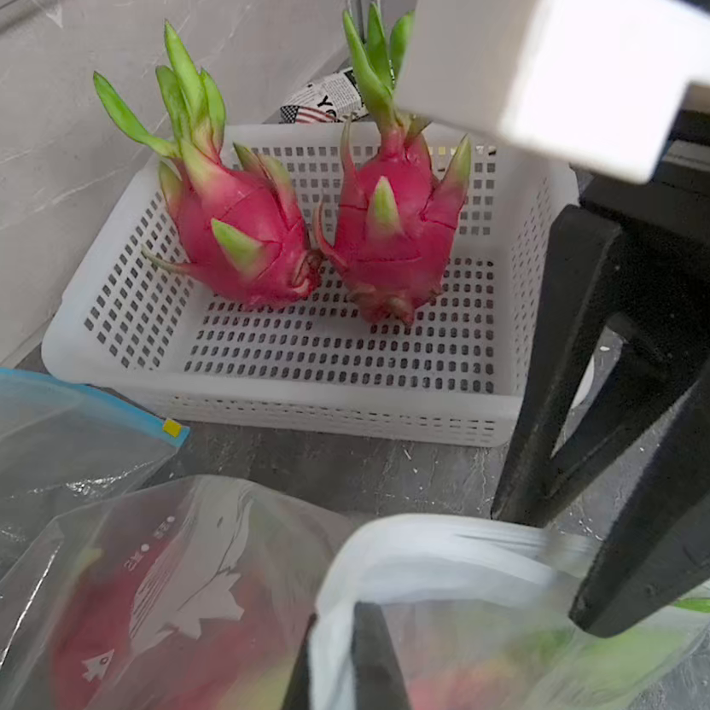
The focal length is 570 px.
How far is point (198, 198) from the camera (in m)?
0.449
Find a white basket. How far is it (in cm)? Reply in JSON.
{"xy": [451, 360], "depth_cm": 45.4}
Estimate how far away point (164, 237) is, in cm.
49.5
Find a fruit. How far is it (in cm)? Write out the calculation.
Pixel: (235, 211)
Edge pixels: (161, 66), (252, 306)
Apparent size = sqrt((252 - 161)^2 + (306 - 66)^2) = 257 px
Actual size ≈ 19.6 cm
Distance = focal length * actual size / apparent size = 570 * 19.6 / 257 = 43.5 cm
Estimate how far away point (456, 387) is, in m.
0.437
